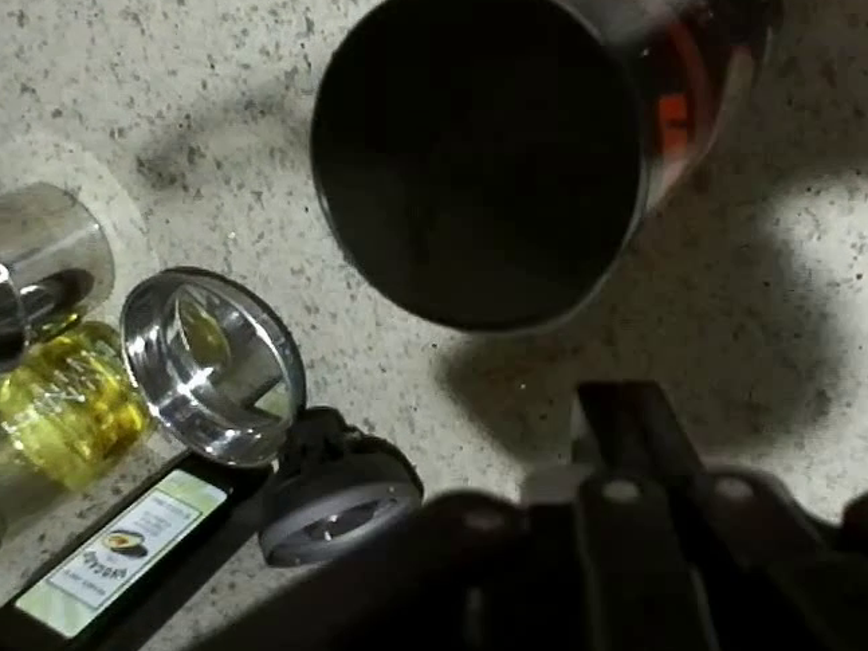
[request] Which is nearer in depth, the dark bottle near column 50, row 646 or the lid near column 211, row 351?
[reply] The dark bottle
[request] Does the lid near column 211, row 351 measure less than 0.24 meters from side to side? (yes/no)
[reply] Yes
